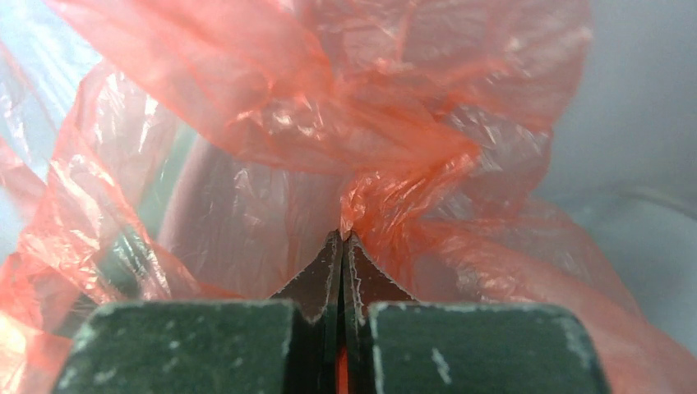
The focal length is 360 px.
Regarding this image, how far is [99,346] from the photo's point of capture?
0.03m

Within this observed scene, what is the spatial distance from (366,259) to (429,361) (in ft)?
0.26

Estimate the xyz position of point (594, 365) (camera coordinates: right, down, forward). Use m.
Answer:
(0.021, 0.014, 0.030)

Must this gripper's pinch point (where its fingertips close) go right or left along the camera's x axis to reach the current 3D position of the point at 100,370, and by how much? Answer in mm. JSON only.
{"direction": "left", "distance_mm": 19}

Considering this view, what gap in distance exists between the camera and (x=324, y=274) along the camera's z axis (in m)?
0.10

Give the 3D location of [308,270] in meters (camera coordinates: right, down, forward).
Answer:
(-0.011, 0.020, 0.098)

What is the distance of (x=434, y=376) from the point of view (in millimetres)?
29

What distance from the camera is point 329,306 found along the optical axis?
7.3 centimetres

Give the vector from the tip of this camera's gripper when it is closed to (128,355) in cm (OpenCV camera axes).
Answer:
(-1.7, -0.3, -11.9)

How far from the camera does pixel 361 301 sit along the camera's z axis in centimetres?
7.7

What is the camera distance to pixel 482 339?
3.1 cm

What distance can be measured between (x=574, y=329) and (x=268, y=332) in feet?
0.09

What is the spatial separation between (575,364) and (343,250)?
91 millimetres

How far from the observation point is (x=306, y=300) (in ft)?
0.25

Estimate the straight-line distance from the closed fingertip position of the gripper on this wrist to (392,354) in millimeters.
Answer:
119

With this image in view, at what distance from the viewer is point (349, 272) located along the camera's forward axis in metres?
0.10

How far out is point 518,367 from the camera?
29 millimetres

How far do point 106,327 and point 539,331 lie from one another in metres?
0.04

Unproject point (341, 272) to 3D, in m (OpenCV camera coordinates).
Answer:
(-0.002, 0.021, 0.102)

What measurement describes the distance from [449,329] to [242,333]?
18 millimetres
